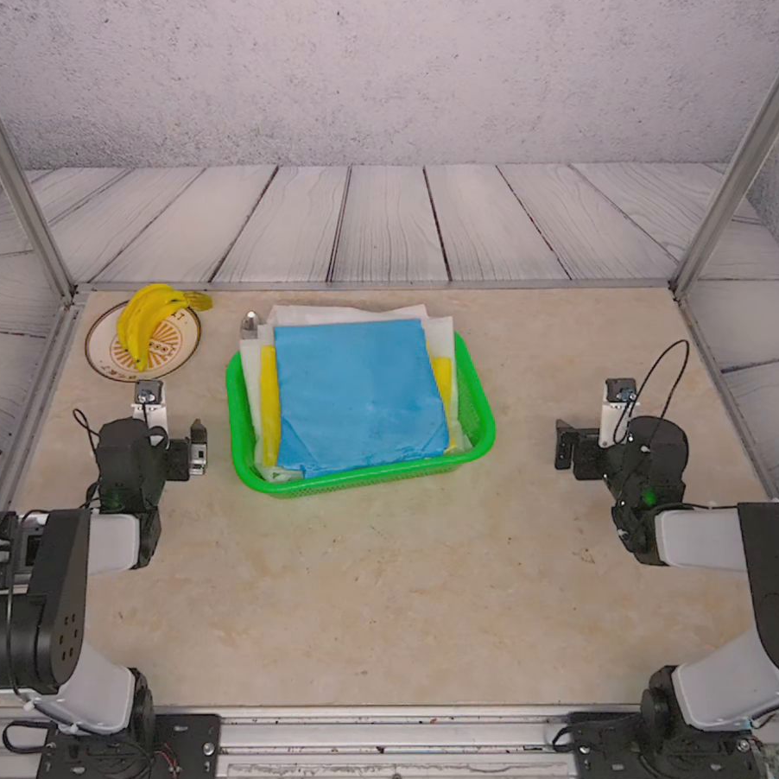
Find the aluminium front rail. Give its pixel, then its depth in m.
(520, 763), 0.742 m
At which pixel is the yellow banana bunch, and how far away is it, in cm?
(147, 305), 112.4 cm
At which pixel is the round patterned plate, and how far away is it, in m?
(174, 342), 1.146 m
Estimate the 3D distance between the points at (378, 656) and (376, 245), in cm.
68.4
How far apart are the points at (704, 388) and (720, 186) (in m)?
0.341
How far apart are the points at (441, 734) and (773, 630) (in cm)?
42.3
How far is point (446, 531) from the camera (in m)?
0.918
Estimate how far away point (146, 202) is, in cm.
113.7
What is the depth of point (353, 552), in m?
0.900
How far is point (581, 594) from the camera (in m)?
0.867
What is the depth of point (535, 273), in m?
1.264
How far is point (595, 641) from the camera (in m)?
0.831
